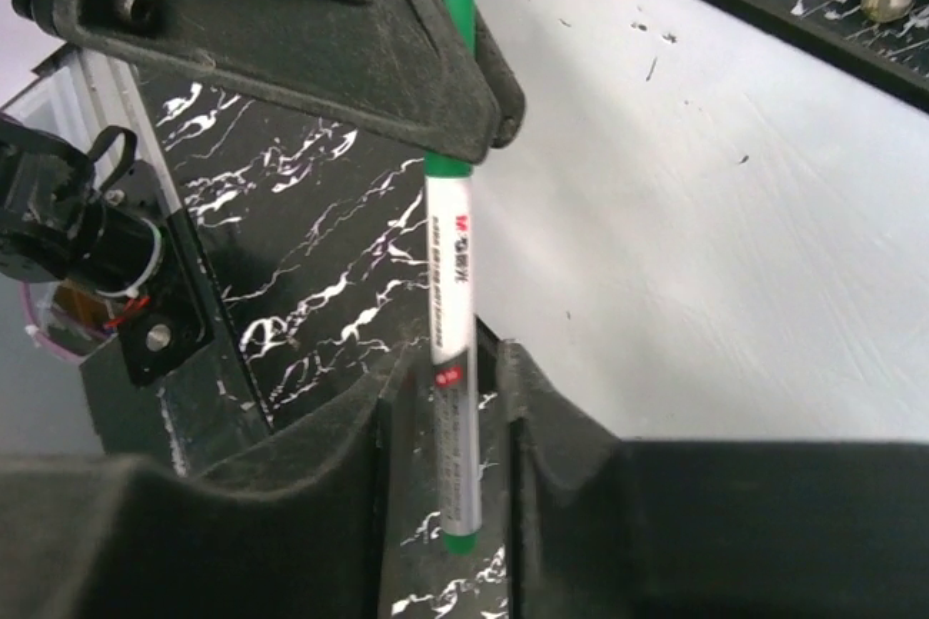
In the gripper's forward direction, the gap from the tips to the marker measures 0.7 centimeters.
